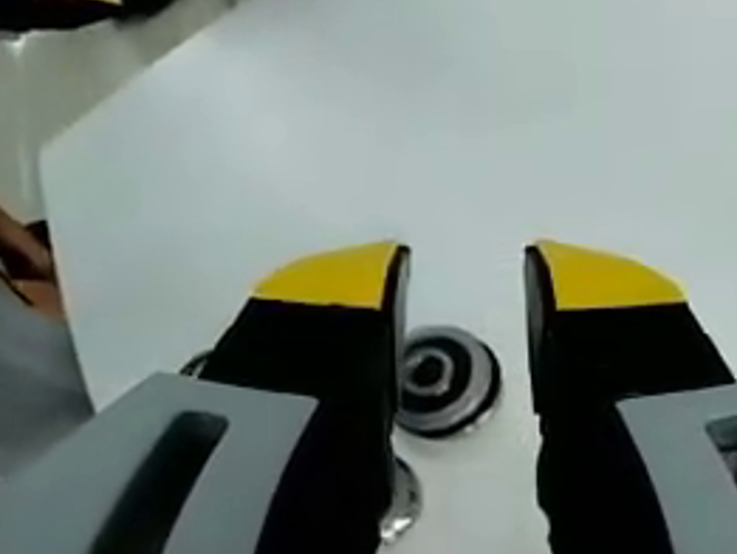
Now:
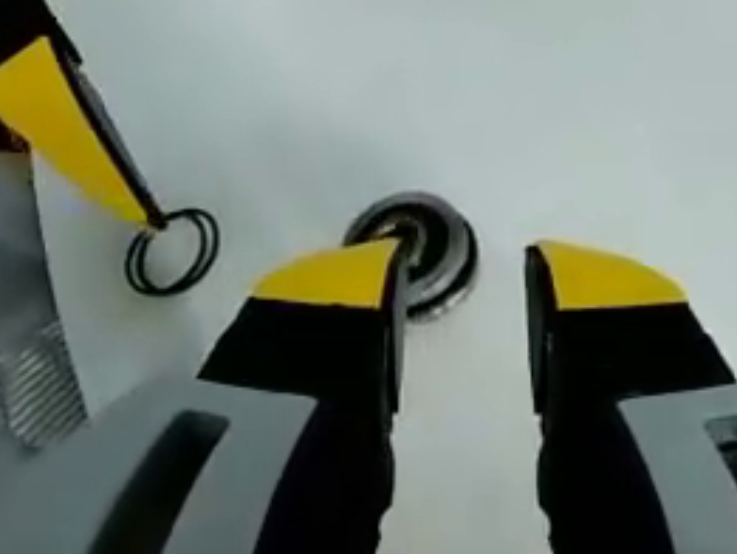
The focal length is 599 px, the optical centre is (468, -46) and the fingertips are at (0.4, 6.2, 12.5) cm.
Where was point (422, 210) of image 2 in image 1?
[447, 342]
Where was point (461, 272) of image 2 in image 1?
[487, 395]
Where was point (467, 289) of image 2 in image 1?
[493, 409]
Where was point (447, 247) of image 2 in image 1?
[472, 371]
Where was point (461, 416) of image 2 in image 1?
[486, 512]
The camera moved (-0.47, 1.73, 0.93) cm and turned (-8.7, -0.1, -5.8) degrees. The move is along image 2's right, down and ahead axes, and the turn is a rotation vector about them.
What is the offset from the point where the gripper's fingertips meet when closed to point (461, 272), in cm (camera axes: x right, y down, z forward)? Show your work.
In image 1: (487, 395)
Lens distortion: too large to triangulate
Depth by eye ≈ 16.2 cm
Right of the camera ≈ -0.2 cm
Down from the camera ≈ 9.6 cm
From the fingertips = (right, down, depth) − fingertips = (-0.2, 9.6, 16.2) − (0.4, 6.2, 12.5) = (-0.6, 3.4, 3.7) cm
Between the fingers? no
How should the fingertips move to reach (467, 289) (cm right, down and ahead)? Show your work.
In image 1: (493, 409)
Lens distortion: too large to triangulate
Depth by eye ≈ 16.8 cm
Right of the camera ≈ -0.1 cm
Down from the camera ≈ 10.6 cm
From the fingertips = (right, down, depth) − fingertips = (-0.1, 10.6, 16.8) − (0.4, 6.2, 12.5) = (-0.5, 4.4, 4.3) cm
Between the fingers? no
